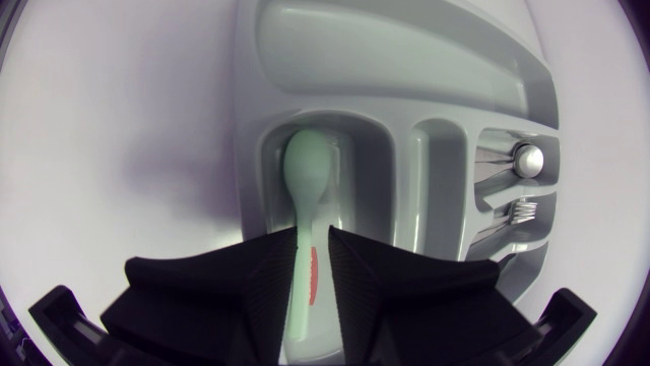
Could you estimate how far the organizer at (249, 122) is from the camera?
Options: 13 cm | 9 cm | 19 cm | 6 cm
9 cm
Tell me whether the spot at (496, 194) is closer to the camera than the spot at (364, 113).
Options: Yes | No
No
What distance is the pale green spoon at (307, 173) from the camera at?
Options: 7 cm | 11 cm
11 cm
Which one is more in the foreground, the spot at (183, 85) or the spot at (437, 48)?
Options: the spot at (437, 48) | the spot at (183, 85)
the spot at (183, 85)
